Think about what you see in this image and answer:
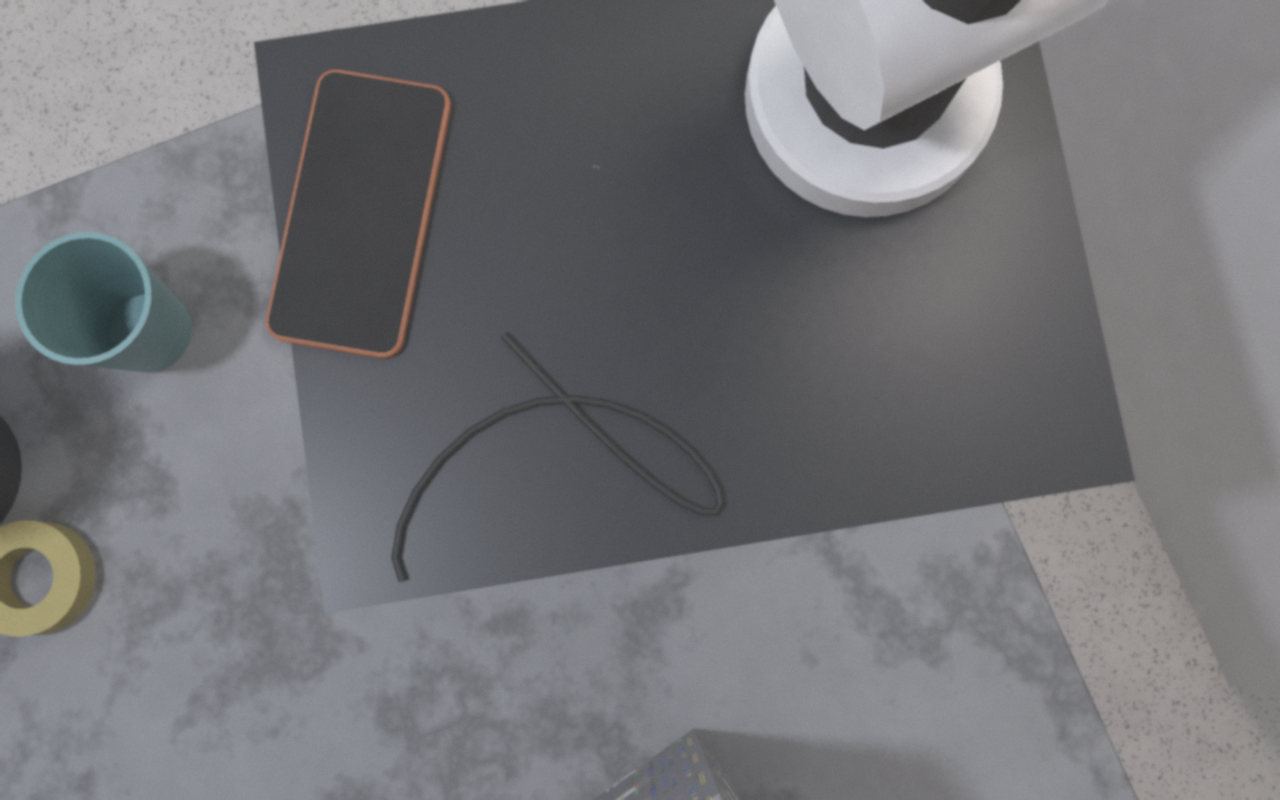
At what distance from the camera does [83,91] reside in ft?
4.633

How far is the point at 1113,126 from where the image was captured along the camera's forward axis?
1097mm

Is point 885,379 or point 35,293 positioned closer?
point 35,293

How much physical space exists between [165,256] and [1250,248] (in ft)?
2.605

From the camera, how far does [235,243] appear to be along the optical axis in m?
0.693

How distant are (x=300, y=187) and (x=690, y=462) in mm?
265

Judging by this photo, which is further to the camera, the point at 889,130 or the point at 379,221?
the point at 379,221

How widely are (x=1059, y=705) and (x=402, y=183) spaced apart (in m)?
0.456

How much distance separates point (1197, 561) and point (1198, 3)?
0.609 m

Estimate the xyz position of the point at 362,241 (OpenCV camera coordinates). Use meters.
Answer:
(-0.153, -0.088, 0.685)

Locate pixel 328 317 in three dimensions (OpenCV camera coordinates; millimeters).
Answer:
(-171, -45, 679)

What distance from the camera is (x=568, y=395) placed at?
67.8 cm

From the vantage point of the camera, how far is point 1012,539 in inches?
26.46

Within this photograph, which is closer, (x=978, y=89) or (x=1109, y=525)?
(x=978, y=89)

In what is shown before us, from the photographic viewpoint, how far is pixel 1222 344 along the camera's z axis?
1.065 meters

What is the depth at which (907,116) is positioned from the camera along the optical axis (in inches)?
24.47

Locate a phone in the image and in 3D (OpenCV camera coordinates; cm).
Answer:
[358,214], at (-15.6, -10.3, 68.7)

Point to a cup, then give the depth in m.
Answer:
[100, 306], 0.668 m

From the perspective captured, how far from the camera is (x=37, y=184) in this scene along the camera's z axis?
1.396 metres
